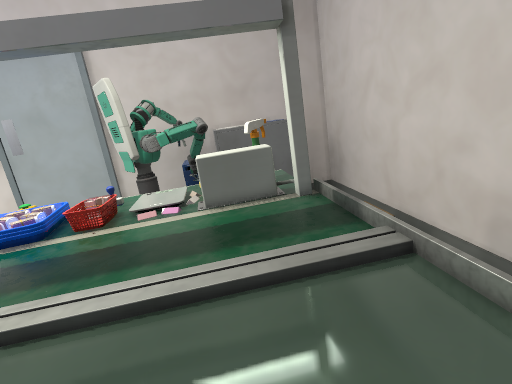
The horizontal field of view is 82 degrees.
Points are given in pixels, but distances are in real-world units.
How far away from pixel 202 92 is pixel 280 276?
3037 millimetres

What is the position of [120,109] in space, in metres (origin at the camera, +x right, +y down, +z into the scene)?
(-0.909, -0.553, 1.976)

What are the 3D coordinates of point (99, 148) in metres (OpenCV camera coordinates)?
(-1.640, -0.456, 3.088)

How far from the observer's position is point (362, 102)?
2605 mm

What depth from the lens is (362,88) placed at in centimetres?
256.3

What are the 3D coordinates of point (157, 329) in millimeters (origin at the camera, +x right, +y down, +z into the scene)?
(-125, 175, 374)

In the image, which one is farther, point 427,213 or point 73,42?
point 427,213

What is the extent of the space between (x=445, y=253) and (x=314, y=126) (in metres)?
3.19

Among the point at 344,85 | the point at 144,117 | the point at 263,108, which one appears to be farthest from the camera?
the point at 263,108

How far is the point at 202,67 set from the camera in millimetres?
3104

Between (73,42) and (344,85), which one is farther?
(344,85)

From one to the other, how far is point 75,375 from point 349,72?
9.650ft

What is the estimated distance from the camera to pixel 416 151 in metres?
2.04

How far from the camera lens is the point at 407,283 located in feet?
1.28

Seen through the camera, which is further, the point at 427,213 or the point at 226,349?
the point at 427,213

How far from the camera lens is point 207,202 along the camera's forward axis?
854 mm

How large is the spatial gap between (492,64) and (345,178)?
74.54 inches

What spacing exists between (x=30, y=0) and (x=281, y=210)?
3.45 meters

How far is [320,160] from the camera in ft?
11.66

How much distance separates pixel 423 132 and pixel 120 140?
6.870 ft

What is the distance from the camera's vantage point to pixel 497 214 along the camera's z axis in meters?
1.52

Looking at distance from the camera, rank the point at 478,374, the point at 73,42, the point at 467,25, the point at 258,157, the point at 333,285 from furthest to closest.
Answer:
the point at 467,25, the point at 258,157, the point at 73,42, the point at 333,285, the point at 478,374

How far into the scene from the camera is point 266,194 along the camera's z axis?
87.8 centimetres
